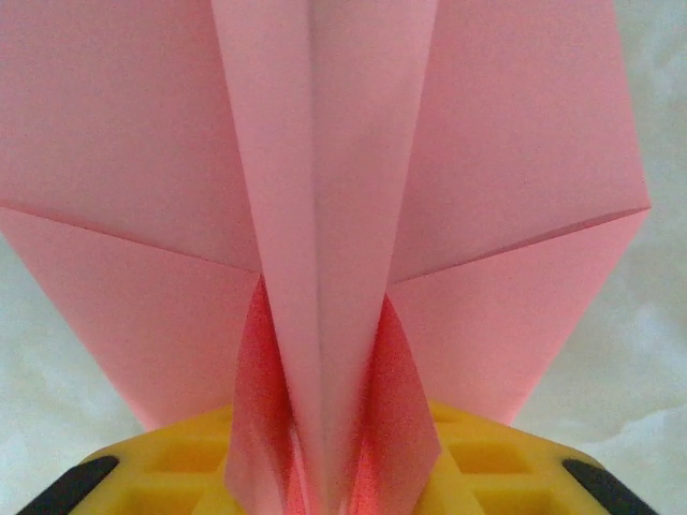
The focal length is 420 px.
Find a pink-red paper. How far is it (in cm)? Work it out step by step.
Location: (433, 155)
Opposite edges: (20, 256), (618, 256)
Span in pixels = 618 - 20 = 598 px
Real span ≈ 12.1 cm
Depth = focal length · real span / span in pixels = 420 · 12.1 / 598 = 8.5 cm
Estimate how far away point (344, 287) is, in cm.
7.2
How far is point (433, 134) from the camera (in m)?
0.078
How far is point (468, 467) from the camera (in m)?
0.071
